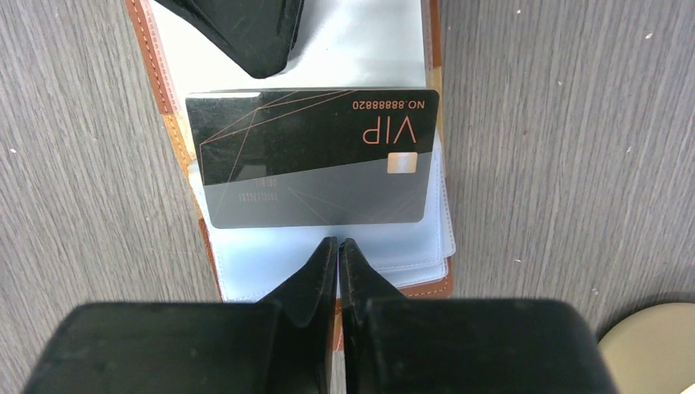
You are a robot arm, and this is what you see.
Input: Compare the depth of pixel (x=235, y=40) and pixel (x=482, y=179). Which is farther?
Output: pixel (x=482, y=179)
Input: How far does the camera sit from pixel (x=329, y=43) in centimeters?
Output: 12.1
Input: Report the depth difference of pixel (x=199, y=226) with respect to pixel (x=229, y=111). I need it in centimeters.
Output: 3.3
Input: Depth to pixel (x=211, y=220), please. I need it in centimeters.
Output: 13.8
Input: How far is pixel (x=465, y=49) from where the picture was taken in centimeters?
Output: 13.2
